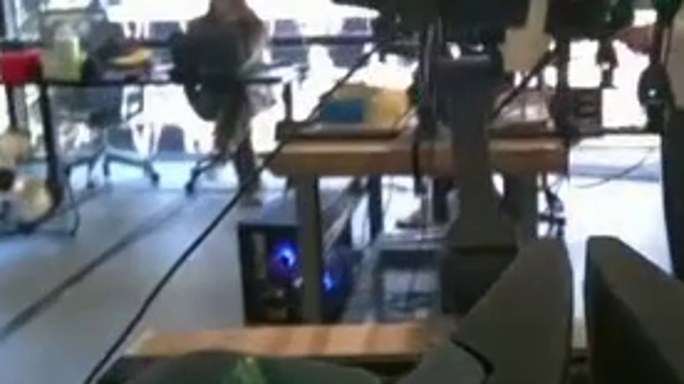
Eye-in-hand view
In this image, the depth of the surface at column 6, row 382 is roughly 286 centimetres.
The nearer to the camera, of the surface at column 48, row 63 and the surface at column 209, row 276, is the surface at column 209, row 276.
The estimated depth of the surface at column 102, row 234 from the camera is 433 centimetres.
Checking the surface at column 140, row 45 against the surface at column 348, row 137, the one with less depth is the surface at column 348, row 137.
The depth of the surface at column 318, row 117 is 238 centimetres.
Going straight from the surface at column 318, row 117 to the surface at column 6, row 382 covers 137 centimetres.
